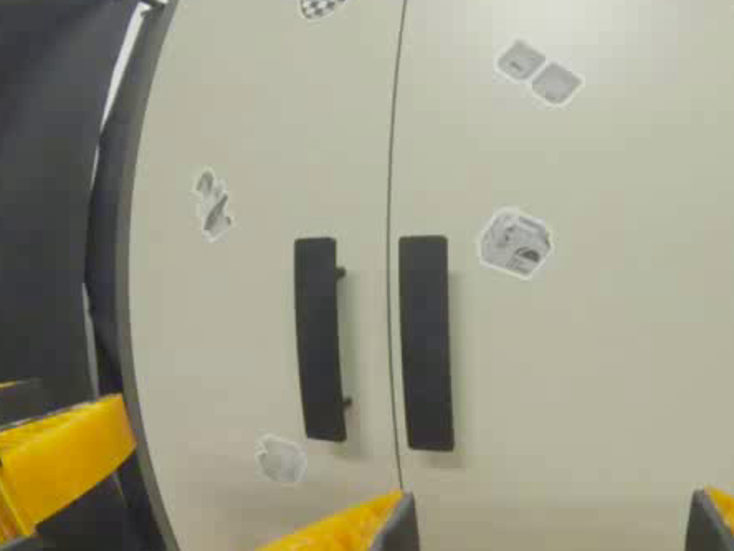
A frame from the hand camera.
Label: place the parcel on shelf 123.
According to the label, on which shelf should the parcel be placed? The parcel should be placed on shelf 123.
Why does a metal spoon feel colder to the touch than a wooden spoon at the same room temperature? Metal conducts heat away from the hand more quickly than wood does.
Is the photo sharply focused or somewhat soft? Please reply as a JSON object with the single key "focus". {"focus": "somewhat soft"}
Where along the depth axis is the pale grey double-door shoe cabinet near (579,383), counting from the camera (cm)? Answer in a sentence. It's about 31 centimeters away.
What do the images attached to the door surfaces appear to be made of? Paper or thin sticker material.
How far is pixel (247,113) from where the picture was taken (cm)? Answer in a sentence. Its depth is about 41 centimeters.
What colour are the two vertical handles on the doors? Black or very dark grey.
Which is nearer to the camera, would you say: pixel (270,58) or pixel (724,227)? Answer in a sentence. Pixel (724,227) is in front.
